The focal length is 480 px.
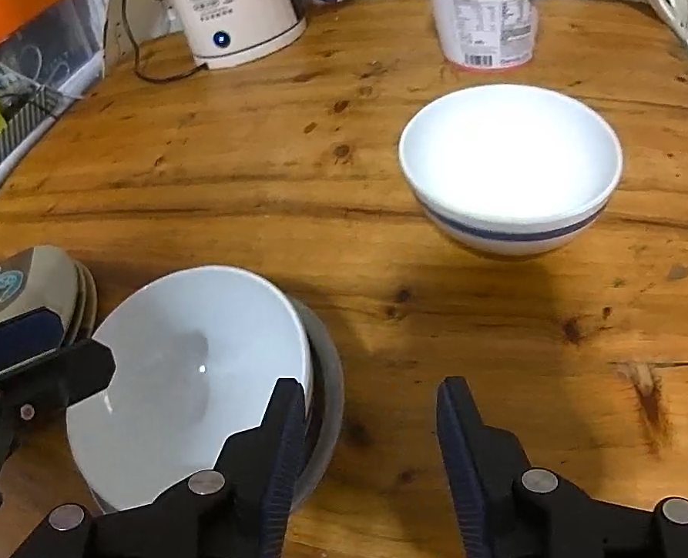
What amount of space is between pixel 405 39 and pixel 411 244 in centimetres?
29.1

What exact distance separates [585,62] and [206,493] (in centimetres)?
44.5

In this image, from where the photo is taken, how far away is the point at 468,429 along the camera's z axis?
0.313 ft

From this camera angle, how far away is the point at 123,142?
440 millimetres

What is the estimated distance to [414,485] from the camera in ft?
0.616

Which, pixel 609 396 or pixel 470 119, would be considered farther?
pixel 470 119

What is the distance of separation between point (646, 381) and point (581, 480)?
0.193 feet

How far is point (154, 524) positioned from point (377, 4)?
0.619 metres

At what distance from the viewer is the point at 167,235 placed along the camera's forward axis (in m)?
0.326

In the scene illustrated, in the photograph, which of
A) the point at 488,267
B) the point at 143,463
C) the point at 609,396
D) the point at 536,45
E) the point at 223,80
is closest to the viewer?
the point at 143,463

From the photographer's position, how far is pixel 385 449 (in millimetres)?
201

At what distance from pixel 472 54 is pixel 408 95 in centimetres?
6.9

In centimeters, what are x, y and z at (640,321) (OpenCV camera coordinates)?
(15.0, 2.2, 20.5)

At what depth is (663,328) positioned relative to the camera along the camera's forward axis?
0.199 m

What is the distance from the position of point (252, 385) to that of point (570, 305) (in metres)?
0.159

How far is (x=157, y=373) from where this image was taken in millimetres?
188

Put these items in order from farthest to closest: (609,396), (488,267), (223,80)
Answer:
1. (223,80)
2. (488,267)
3. (609,396)

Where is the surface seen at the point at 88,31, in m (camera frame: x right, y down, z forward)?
(-0.476, -0.451, 0.693)

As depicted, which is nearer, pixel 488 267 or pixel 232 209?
pixel 488 267

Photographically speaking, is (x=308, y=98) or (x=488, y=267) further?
(x=308, y=98)

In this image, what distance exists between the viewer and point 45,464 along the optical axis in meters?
0.230

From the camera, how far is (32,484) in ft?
0.729

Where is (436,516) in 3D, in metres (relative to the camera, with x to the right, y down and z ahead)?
(0.037, 0.099, 0.177)
